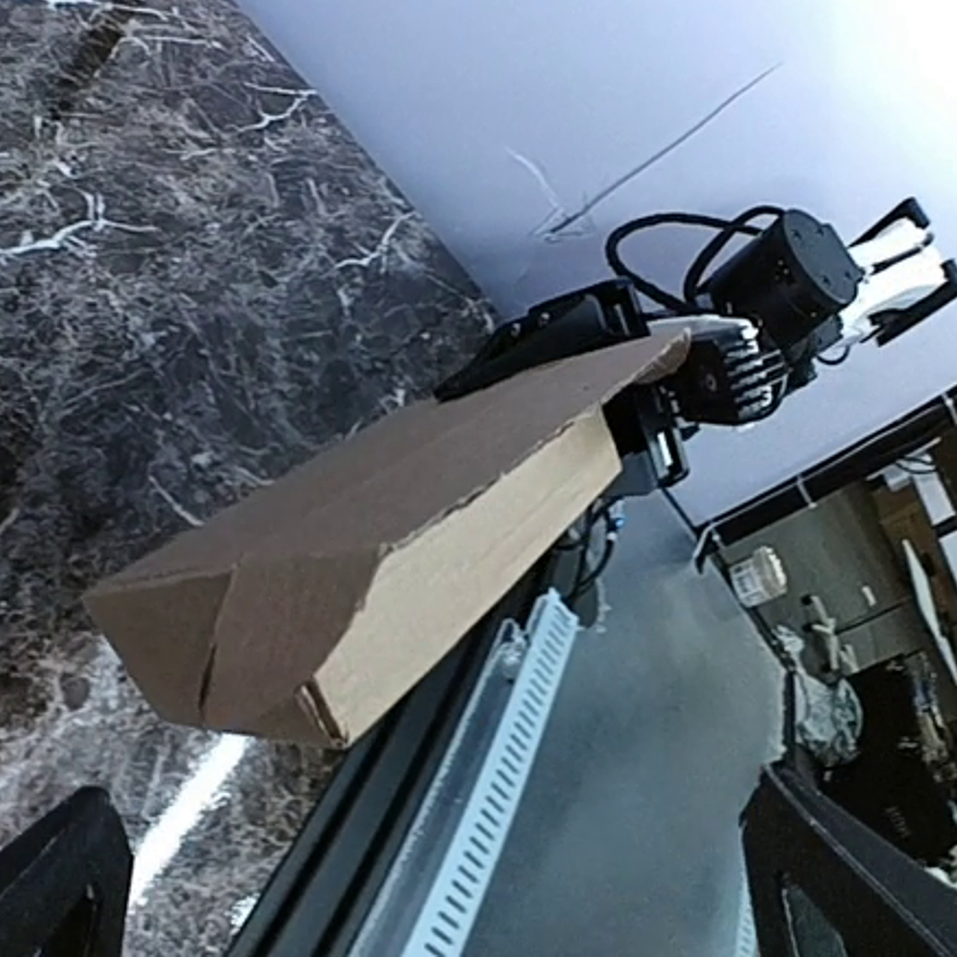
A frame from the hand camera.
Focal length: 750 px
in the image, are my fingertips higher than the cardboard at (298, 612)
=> no
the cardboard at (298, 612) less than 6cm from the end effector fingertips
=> no
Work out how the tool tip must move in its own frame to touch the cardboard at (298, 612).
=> 3.2cm to the left, 2.0cm down, 7.7cm forward
